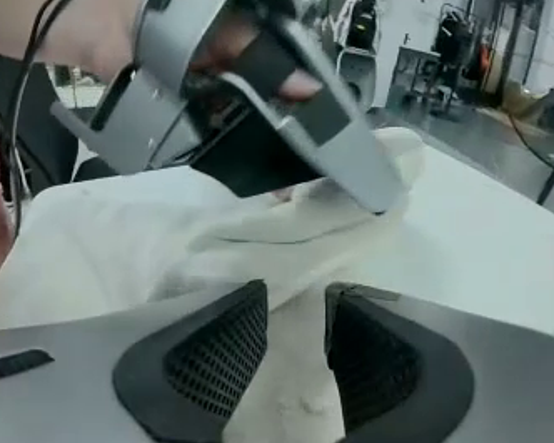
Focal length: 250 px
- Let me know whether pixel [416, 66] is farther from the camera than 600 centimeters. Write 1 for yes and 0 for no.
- 0
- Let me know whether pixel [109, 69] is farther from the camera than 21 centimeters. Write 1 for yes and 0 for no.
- 0
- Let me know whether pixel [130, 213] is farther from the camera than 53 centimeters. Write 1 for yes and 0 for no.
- 0
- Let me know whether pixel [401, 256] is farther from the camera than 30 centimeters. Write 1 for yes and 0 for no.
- 0
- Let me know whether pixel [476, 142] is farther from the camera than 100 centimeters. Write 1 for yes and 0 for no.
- 1
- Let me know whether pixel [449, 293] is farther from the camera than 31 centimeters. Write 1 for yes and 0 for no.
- 0
